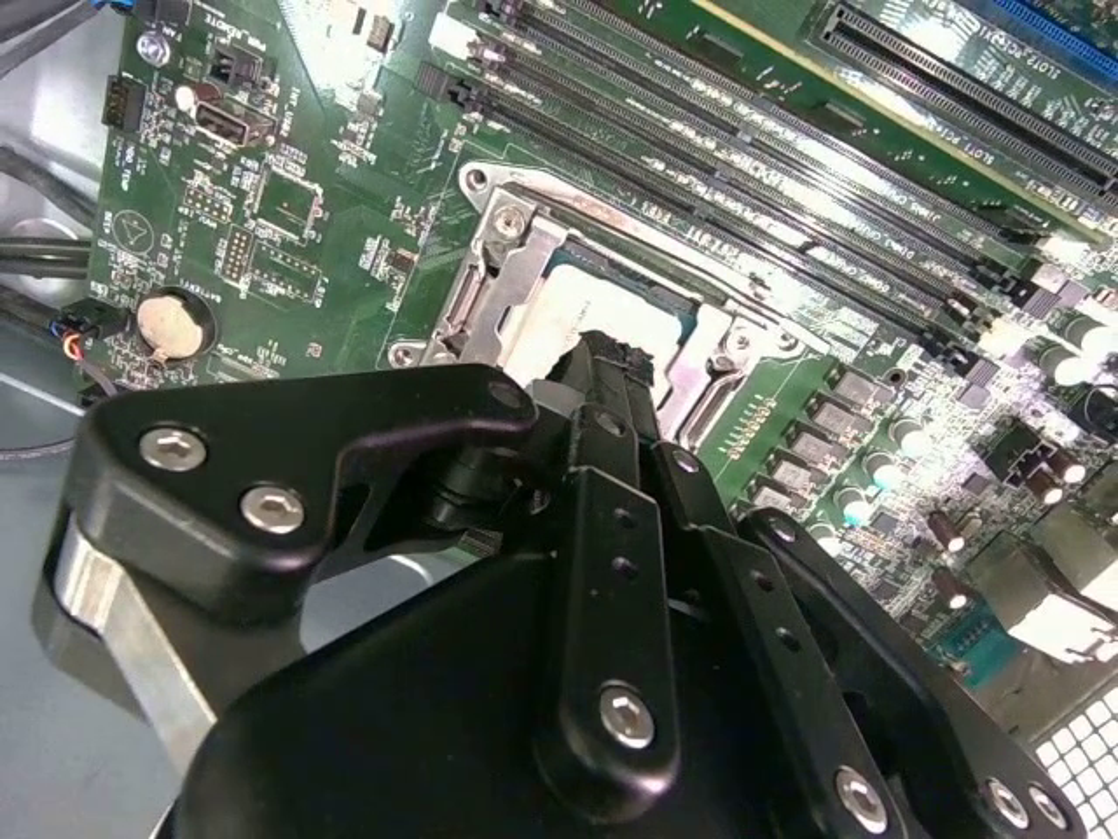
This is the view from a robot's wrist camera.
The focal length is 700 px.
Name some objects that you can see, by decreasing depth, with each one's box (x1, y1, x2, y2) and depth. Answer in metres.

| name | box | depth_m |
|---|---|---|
| black cable | [0, 255, 87, 280] | 0.214 |
| black cable | [0, 238, 91, 262] | 0.212 |
| cylindrical capacitor | [807, 523, 842, 556] | 0.210 |
| cylindrical capacitor | [931, 566, 971, 610] | 0.208 |
| black cable | [0, 143, 96, 227] | 0.208 |
| cylindrical capacitor | [926, 510, 966, 552] | 0.204 |
| cylindrical capacitor | [835, 488, 872, 528] | 0.201 |
| cylindrical capacitor | [865, 451, 903, 491] | 0.195 |
| cylindrical capacitor | [1025, 470, 1064, 505] | 0.191 |
| cylindrical capacitor | [889, 418, 933, 460] | 0.190 |
| cylindrical capacitor | [1046, 447, 1087, 484] | 0.187 |
| cylindrical capacitor | [1038, 344, 1094, 386] | 0.177 |
| green motherboard | [87, 0, 1118, 685] | 0.176 |
| cylindrical capacitor | [1064, 316, 1118, 358] | 0.173 |
| black memory slot | [480, 89, 957, 344] | 0.172 |
| black memory slot | [505, 58, 964, 316] | 0.171 |
| black expansion slot | [821, 5, 1118, 208] | 0.156 |

